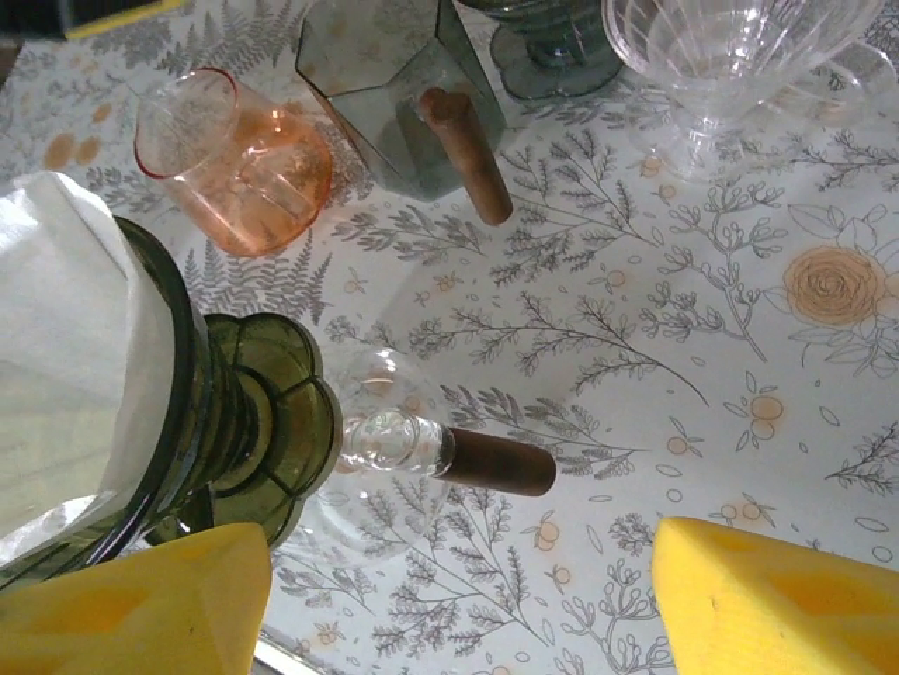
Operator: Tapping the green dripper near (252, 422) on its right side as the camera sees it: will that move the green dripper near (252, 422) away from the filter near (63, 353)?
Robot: No
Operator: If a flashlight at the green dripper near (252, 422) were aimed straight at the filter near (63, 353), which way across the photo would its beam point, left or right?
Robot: Left
